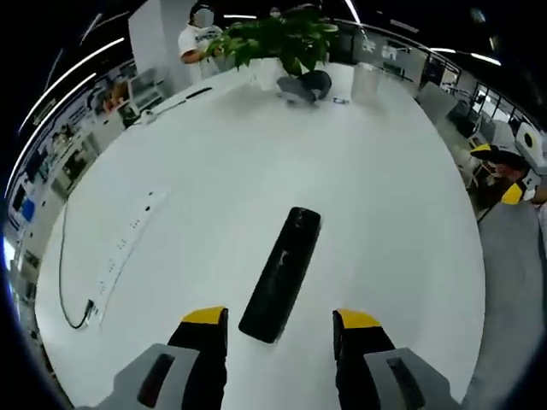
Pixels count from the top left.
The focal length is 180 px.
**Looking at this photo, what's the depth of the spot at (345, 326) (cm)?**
8.1cm

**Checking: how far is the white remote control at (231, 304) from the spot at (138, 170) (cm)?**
no white remote control visible

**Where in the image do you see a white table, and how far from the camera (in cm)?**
(385, 213), 22.8cm

